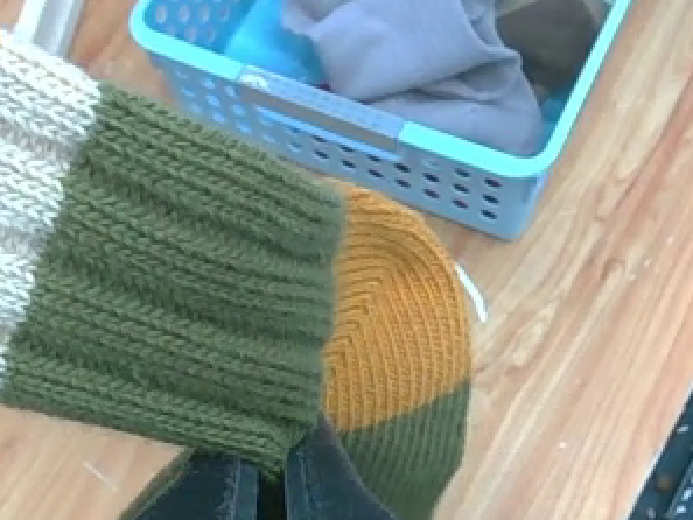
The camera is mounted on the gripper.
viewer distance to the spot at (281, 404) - 11.7 centimetres
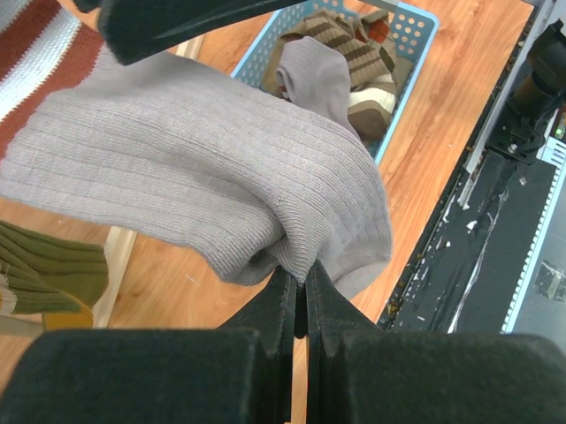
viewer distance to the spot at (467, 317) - 43.8 centimetres
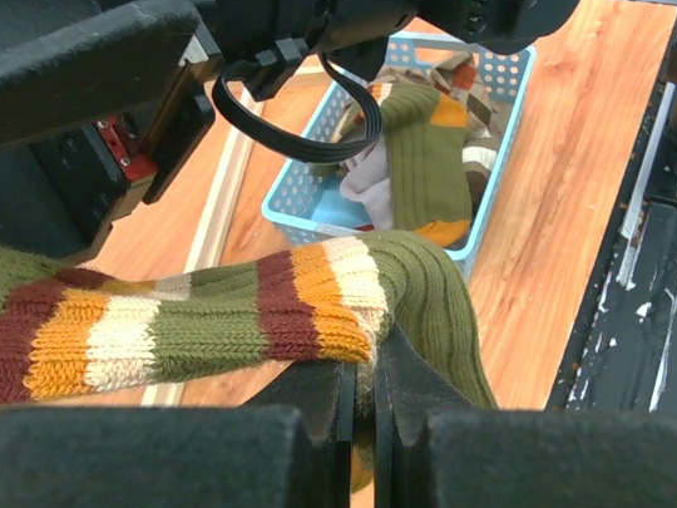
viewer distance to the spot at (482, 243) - 55.1 centimetres
